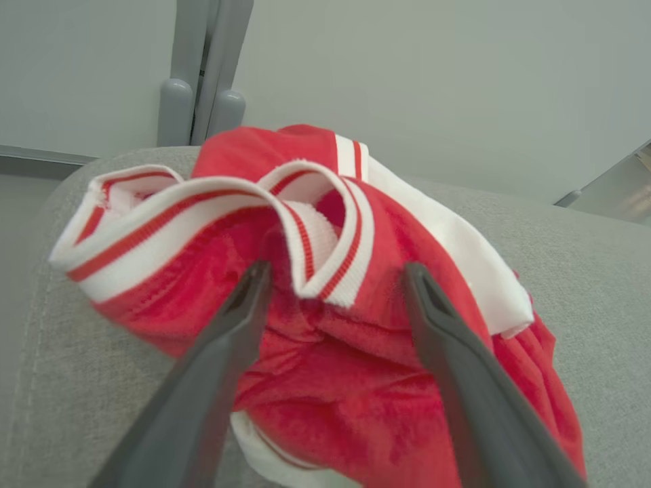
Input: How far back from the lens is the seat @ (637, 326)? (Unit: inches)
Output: 11
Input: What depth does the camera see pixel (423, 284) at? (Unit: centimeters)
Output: 10
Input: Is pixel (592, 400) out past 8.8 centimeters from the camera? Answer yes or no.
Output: Yes.
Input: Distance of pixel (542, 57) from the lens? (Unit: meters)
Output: 0.52
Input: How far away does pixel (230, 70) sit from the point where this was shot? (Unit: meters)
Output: 0.44
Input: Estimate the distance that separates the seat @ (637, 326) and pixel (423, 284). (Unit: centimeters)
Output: 33
